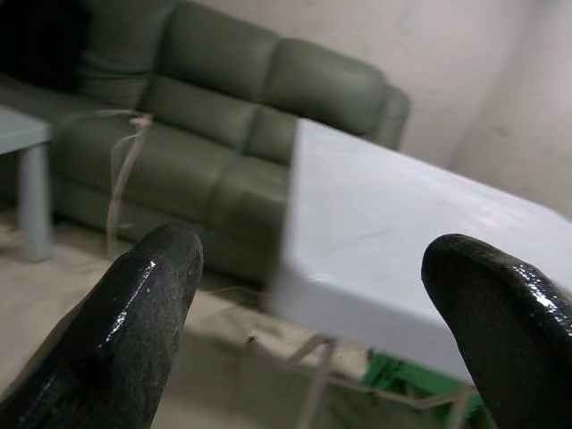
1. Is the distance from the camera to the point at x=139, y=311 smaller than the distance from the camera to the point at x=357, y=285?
yes
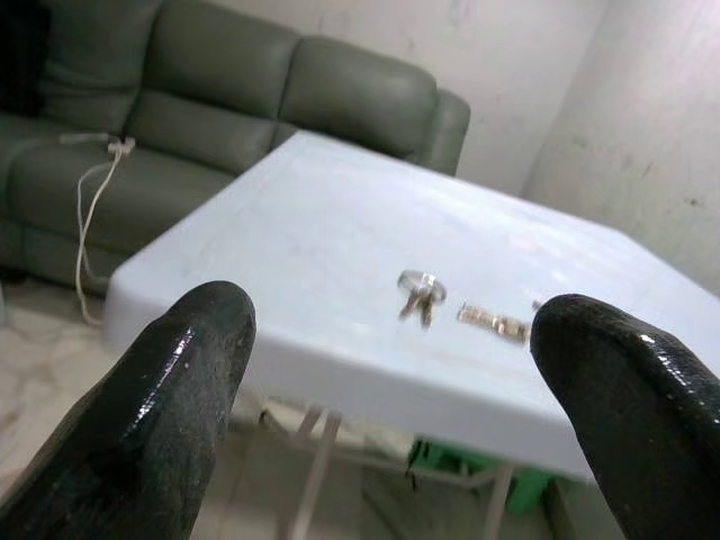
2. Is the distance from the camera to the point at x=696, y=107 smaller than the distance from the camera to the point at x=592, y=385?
no
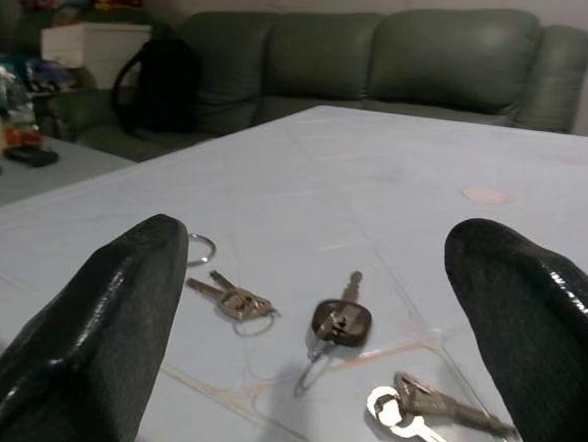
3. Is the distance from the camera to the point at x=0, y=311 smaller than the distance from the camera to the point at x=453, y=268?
no
